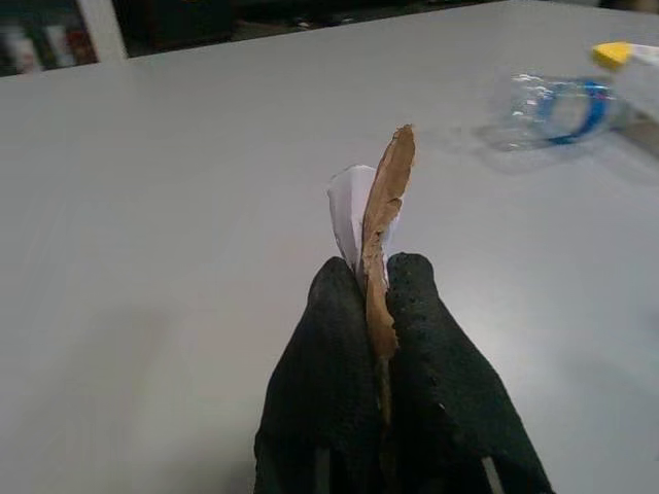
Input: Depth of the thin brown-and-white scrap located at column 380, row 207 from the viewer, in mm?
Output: 87 mm.
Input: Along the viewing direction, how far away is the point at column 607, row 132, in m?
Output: 0.409 m.
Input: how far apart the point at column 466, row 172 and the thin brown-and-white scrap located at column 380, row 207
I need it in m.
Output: 0.275 m.
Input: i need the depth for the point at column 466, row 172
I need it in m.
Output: 0.338 m.
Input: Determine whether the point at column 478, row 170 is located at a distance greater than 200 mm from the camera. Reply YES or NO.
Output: YES.
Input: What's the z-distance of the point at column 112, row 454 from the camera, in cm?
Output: 15.5 cm.
